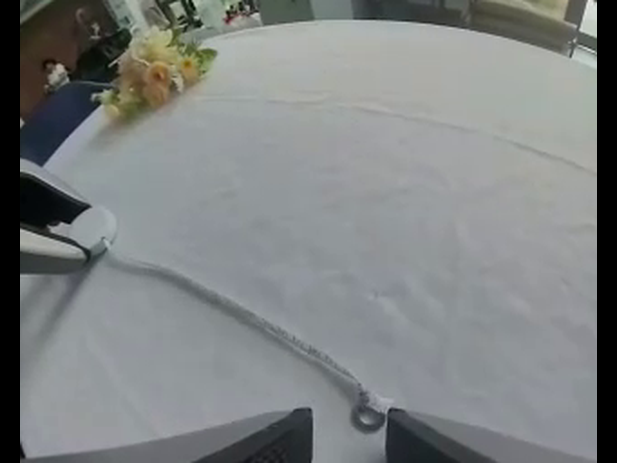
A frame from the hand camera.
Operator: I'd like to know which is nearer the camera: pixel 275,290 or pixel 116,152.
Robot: Pixel 275,290.
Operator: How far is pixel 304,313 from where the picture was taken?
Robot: Approx. 14.2cm.
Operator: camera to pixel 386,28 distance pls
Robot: Approx. 36.2cm.
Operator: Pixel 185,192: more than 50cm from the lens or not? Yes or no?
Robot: No.
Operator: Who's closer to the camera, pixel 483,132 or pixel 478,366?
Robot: Pixel 478,366.
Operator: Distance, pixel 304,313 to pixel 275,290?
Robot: Approx. 2.4cm.
